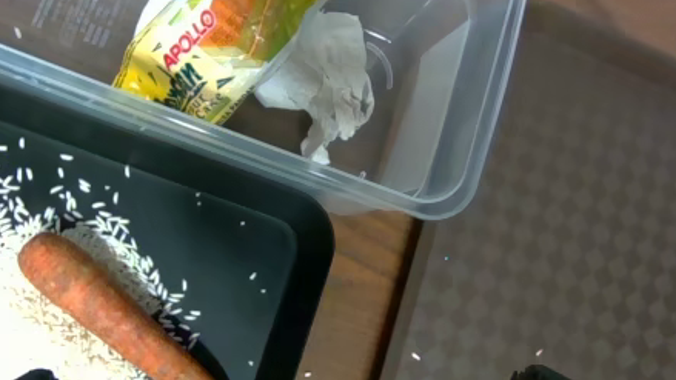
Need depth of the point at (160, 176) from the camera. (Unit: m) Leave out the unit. 0.259
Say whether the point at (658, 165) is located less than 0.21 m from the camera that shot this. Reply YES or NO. NO
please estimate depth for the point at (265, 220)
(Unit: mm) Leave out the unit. 273
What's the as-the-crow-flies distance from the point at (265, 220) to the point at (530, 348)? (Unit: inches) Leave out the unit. 6.9
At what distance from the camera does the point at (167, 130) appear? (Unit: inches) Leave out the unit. 7.1
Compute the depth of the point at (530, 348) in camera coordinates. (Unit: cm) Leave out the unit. 30.7
